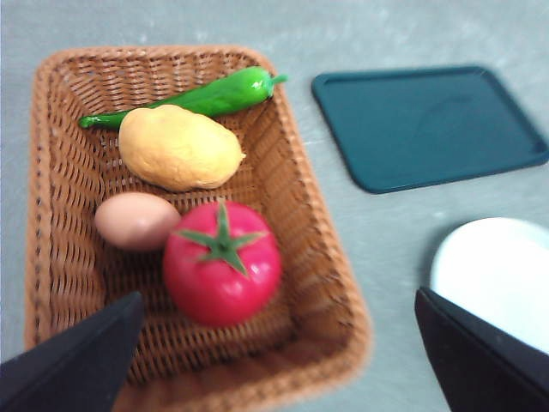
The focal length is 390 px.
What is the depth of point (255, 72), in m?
0.327
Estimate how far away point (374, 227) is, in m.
0.367
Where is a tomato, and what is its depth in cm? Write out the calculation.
Location: (221, 265)
Opposite edges: (170, 296), (271, 230)
Span in the image = sqrt((271 - 170)^2 + (296 - 230)^2) = 121 px
True span ≈ 7.6 cm
Distance from the camera = focal length * true span / span in the image = 390 * 7.6 / 121 = 24.5 cm
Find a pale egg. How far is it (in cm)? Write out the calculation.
Location: (135, 220)
Opposite edges: (133, 249), (140, 192)
Span in the image = sqrt((140 - 133)^2 + (249 - 192)^2) = 57 px
True span ≈ 4.1 cm
Distance from the camera = focal length * true span / span in the image = 390 * 4.1 / 57 = 28.1 cm
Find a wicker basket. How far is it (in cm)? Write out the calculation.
Location: (318, 250)
Opposite edges: (27, 228), (333, 228)
Span in the image = 333 - 27 = 306 px
True span ≈ 19.9 cm
Distance from the camera = focal length * true span / span in the image = 390 * 19.9 / 306 = 25.4 cm
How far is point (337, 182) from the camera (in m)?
0.386
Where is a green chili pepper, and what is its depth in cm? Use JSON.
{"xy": [197, 99], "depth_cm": 33.8}
